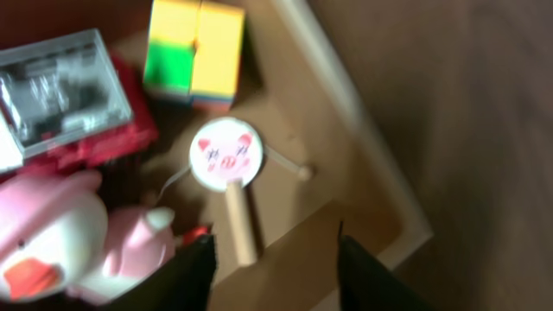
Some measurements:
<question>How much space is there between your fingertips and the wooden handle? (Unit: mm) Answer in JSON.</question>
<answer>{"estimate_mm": 113}</answer>
